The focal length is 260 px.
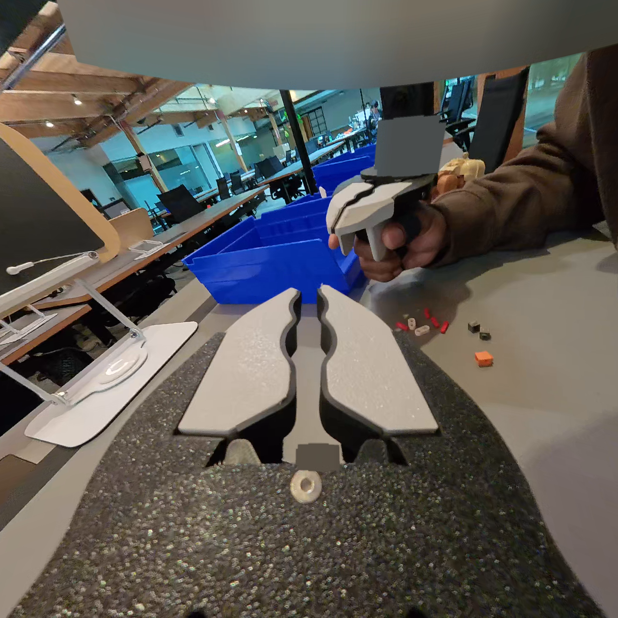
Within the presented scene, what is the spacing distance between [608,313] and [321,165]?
86.9cm

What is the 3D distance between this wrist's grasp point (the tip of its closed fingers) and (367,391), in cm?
8.0

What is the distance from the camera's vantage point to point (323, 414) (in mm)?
76

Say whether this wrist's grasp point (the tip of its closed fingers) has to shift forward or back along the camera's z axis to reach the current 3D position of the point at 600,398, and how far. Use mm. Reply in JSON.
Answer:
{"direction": "forward", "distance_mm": 28}

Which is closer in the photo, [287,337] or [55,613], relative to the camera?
[55,613]

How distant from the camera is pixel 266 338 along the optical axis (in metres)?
0.092

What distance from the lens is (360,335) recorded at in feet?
0.306

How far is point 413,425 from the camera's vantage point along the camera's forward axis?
64 mm

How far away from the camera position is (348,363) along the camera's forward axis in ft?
0.269

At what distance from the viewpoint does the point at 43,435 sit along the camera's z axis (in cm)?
33.3

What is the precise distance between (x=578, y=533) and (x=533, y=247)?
12.12 inches

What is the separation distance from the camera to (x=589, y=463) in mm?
148

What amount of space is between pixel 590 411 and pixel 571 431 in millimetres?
21

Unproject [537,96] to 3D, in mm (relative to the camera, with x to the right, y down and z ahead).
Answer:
(3222, -3004, 3658)

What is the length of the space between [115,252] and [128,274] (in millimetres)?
1353

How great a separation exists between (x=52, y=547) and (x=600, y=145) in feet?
1.890

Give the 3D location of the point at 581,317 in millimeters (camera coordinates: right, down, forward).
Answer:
(236, 8, 225)

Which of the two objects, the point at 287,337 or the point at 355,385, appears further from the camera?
the point at 287,337

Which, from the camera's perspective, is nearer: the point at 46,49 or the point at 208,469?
the point at 208,469

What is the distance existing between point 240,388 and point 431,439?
0.051 meters

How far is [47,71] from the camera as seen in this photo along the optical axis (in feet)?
13.271

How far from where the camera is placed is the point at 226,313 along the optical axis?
45.9cm

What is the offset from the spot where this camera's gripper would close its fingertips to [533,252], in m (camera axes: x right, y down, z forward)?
(0.278, -0.060, 0.176)

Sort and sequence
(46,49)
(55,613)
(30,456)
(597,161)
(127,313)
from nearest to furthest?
(55,613), (597,161), (30,456), (127,313), (46,49)

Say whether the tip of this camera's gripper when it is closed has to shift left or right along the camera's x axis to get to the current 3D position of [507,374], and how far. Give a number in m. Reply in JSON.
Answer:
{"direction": "right", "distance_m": 0.158}

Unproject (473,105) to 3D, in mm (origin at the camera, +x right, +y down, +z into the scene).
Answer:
(2513, -3101, 3950)

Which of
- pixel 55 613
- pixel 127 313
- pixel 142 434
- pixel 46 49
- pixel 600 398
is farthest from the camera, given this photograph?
pixel 46 49
